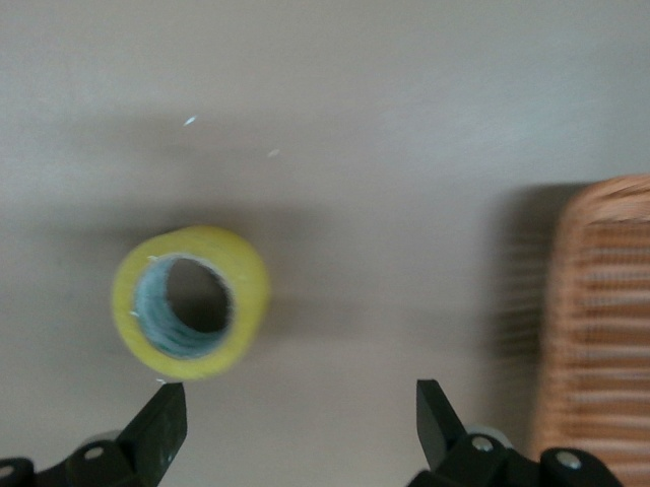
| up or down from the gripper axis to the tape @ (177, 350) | Down. |
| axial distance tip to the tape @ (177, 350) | 13.0 centimetres. |
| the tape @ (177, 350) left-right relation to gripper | Left. |
